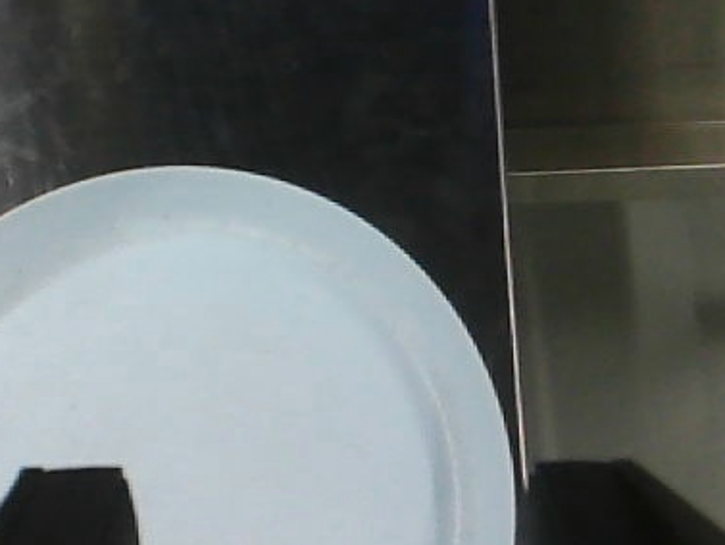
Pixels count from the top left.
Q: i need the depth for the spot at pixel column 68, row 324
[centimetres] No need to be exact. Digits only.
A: 28
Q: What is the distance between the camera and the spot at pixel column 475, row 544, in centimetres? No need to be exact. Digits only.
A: 25
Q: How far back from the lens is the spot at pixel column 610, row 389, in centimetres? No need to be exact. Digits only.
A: 105
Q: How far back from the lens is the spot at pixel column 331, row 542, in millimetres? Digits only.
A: 254
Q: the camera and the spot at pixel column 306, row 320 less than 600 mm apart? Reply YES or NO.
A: YES
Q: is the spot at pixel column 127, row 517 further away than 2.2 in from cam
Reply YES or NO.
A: YES
